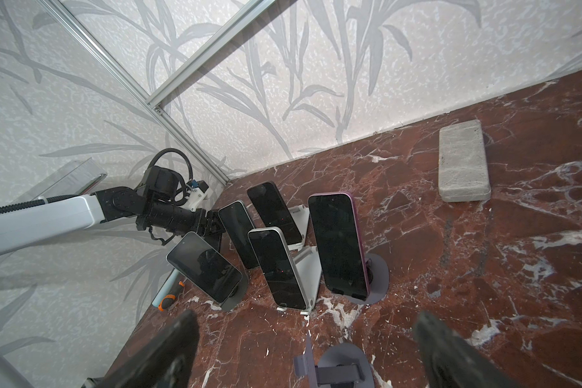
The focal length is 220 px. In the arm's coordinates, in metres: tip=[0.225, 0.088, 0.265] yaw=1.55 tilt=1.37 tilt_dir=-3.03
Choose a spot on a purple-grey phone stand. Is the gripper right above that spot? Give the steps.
Purple-grey phone stand: pixel (343, 367)
Spot straight below the gripper: below the picture
Gap right in the picture ≈ -0.082 m
Gap up in the picture ≈ 0.042 m
Picture right, in the arm's axes = (cos(yaw), sin(yaw)) = (cos(1.55), sin(1.55)) = (0.021, 1.000)
Picture up, in the arm's axes = (-sin(yaw), cos(yaw)) = (-1.000, 0.021)
Move = gap right * picture right + gap up * picture up = -0.082 * (0.021, 1.000) + 0.042 * (-1.000, 0.021) = (-0.044, -0.081) m
Goal = tip + move = (0.225, 0.088) + (-0.044, -0.081) = (0.181, 0.007) m
Length of the move = sqrt((-0.044)^2 + (-0.081)^2) = 0.092 m
Lined up (within 0.02 m)? 0.092 >= 0.02, so no
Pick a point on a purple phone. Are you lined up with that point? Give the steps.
Purple phone: pixel (332, 207)
Spot straight below the gripper: below the picture
Gap right in the picture ≈ -0.024 m
Gap up in the picture ≈ 0.178 m
Picture right, in the arm's axes = (cos(yaw), sin(yaw)) = (cos(1.55), sin(1.55)) = (0.021, 1.000)
Picture up, in the arm's axes = (-sin(yaw), cos(yaw)) = (-1.000, 0.021)
Move = gap right * picture right + gap up * picture up = -0.024 * (0.021, 1.000) + 0.178 * (-1.000, 0.021) = (-0.179, -0.020) m
Goal = tip + move = (0.225, 0.088) + (-0.179, -0.020) = (0.046, 0.068) m
Length of the move = sqrt((-0.179)^2 + (-0.020)^2) = 0.180 m
Lined up (within 0.02 m)? 0.180 >= 0.02, so no
